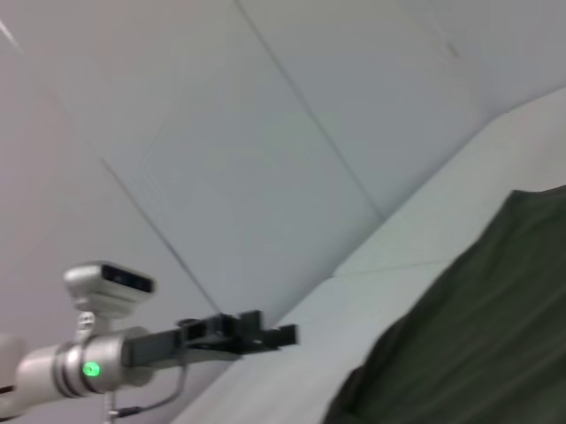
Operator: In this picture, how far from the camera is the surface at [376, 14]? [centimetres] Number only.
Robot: 114.4
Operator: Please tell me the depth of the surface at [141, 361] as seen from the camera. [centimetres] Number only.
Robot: 53.0
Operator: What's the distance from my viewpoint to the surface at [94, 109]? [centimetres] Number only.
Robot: 92.4
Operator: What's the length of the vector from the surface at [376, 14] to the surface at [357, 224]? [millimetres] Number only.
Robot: 451
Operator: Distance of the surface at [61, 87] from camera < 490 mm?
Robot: no
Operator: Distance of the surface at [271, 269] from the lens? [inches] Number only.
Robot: 39.8
